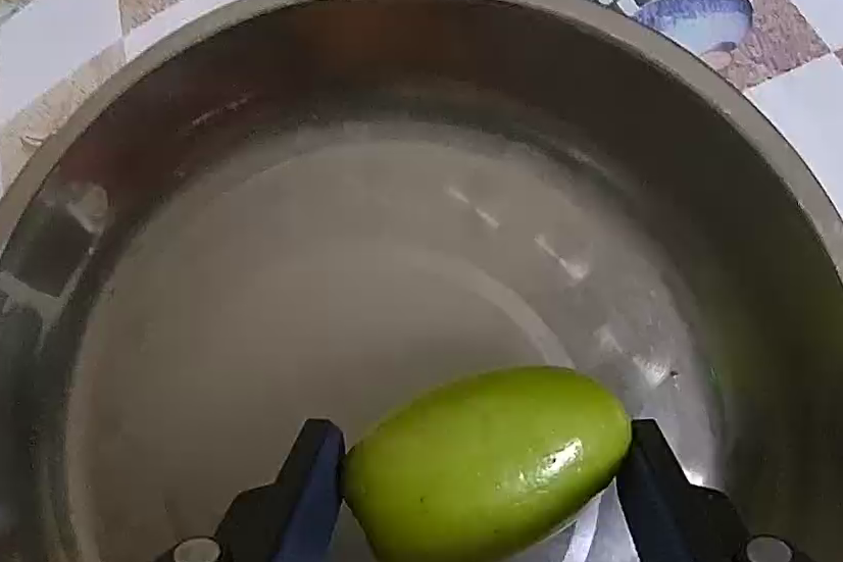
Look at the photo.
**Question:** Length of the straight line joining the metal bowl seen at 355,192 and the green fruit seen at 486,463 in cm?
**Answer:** 8.7 centimetres

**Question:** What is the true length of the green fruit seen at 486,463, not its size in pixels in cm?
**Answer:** 5.1 centimetres

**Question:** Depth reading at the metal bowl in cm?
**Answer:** 16.0 centimetres

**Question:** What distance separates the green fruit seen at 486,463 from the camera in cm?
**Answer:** 10.0 centimetres

